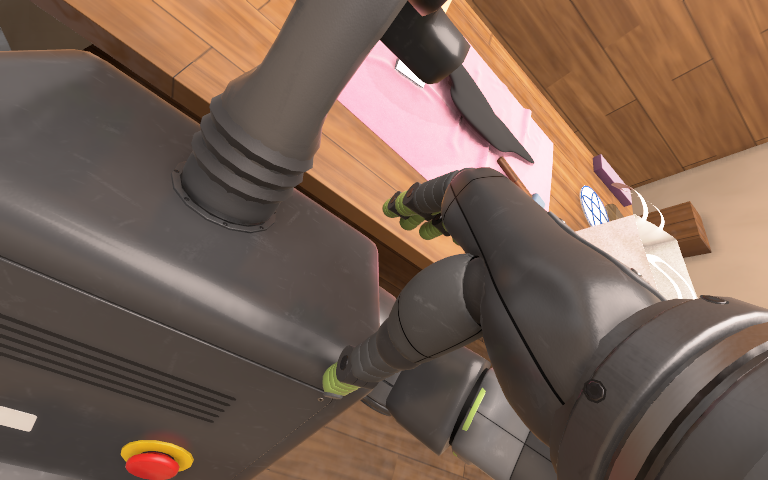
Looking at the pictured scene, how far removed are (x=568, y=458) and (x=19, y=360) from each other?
0.250 m

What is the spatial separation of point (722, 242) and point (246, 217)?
83.67 inches

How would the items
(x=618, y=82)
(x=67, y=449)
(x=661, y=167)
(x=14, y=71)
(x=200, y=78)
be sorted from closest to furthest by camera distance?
(x=14, y=71) → (x=67, y=449) → (x=200, y=78) → (x=618, y=82) → (x=661, y=167)

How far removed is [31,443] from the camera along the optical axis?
0.208 m

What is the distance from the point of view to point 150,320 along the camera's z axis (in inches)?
5.92

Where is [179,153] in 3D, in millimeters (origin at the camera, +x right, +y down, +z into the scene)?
(-138, -58, 209)

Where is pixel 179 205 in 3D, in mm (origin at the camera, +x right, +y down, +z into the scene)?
(-118, -20, 178)

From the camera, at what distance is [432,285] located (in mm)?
102

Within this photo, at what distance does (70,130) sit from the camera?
0.163 m

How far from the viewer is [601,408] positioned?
0.180ft

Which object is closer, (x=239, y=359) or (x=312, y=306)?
(x=239, y=359)

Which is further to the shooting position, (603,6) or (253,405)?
(603,6)

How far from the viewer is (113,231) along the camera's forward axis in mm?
142

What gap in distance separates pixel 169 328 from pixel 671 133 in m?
2.306

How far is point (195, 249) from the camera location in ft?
0.540

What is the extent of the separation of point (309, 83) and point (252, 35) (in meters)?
0.417

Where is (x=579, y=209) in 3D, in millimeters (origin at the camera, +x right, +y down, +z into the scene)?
(624, -97, 987)

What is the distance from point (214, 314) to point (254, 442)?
0.397 feet

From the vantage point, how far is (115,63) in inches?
40.06

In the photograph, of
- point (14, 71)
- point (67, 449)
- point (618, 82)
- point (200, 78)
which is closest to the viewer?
point (14, 71)

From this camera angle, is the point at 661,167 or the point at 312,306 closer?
the point at 312,306

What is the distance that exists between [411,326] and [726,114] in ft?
7.429

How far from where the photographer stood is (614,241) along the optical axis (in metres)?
0.706
